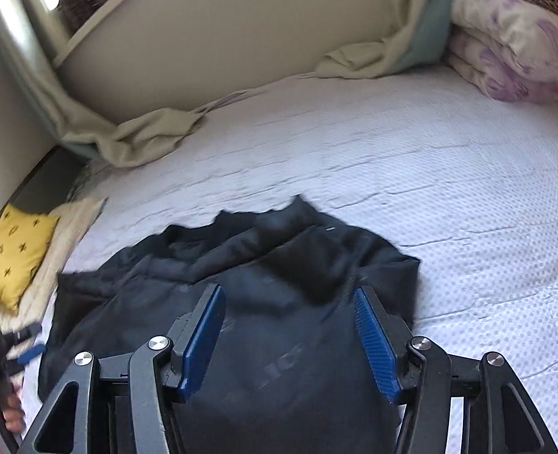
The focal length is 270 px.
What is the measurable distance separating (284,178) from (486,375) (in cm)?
37.9

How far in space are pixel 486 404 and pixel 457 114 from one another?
435 millimetres

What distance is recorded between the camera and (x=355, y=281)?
186 millimetres

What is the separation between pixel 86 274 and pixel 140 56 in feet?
2.318

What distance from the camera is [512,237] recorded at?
0.191 m

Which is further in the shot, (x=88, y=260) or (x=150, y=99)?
(x=150, y=99)

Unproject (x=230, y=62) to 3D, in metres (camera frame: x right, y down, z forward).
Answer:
(-0.147, -0.487, 0.693)

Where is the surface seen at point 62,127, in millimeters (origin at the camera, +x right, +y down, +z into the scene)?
(-773, -348, 686)

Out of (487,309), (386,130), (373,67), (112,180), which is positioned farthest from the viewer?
(112,180)

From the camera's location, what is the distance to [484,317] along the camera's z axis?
169 mm

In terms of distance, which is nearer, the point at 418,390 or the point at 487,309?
the point at 418,390

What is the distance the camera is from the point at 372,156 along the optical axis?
0.353m

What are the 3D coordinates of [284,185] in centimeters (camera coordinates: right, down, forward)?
(0.9, -6.1, 39.6)

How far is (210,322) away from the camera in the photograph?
96 mm

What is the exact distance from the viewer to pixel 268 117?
0.576 meters

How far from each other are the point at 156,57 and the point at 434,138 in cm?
81.2

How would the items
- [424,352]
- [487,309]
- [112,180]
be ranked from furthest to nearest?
[112,180], [487,309], [424,352]

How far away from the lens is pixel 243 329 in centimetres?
19.2

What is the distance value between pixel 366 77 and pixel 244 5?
0.396 meters

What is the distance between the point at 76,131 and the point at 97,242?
0.494 m

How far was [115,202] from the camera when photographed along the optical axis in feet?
2.123

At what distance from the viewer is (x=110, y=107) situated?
2.619 ft

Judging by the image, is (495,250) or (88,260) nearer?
(495,250)
